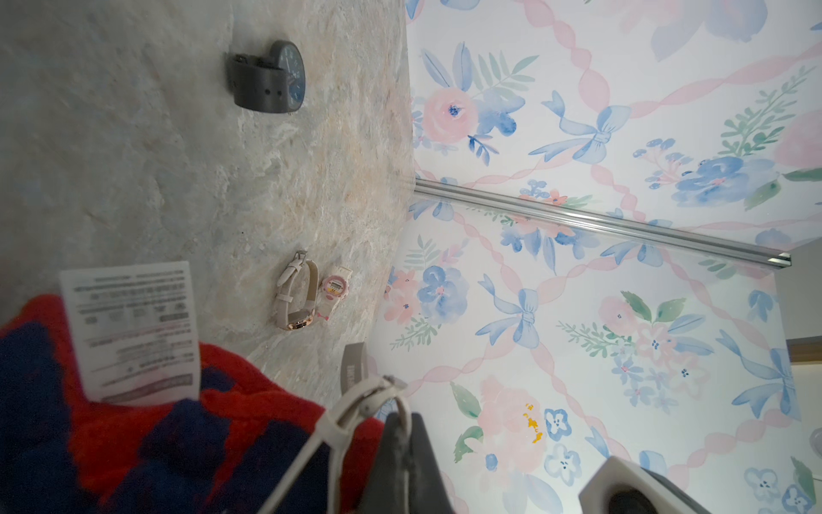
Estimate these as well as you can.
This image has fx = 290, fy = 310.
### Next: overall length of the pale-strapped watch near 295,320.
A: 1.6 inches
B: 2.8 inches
B

